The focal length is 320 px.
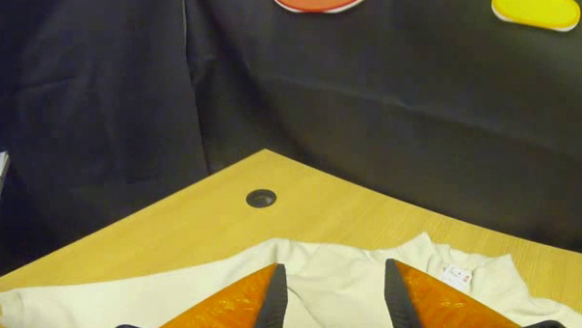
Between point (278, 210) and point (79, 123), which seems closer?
point (278, 210)

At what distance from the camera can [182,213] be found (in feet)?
1.682

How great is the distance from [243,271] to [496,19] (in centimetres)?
49.3

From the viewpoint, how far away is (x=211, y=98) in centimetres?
78.7

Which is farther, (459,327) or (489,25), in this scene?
(489,25)

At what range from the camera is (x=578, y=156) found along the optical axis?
0.285m

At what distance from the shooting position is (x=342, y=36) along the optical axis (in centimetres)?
46.1

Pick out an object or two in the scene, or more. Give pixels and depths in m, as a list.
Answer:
- small neck label (458, 275): 0.338 m
- garment (104, 309): 0.308 m

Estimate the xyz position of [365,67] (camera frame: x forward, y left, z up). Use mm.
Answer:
(459, -116, 174)

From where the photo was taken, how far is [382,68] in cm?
44.1

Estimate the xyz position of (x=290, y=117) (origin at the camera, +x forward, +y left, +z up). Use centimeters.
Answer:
(62.3, 0.2, 10.7)

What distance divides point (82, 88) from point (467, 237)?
989mm

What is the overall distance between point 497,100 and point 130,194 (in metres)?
0.983

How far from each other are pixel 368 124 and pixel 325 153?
5.02 inches

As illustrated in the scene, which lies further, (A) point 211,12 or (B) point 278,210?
(A) point 211,12

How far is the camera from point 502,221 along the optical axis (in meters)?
0.408

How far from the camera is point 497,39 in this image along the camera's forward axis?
30.4 centimetres

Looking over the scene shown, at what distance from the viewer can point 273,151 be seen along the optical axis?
0.707 metres
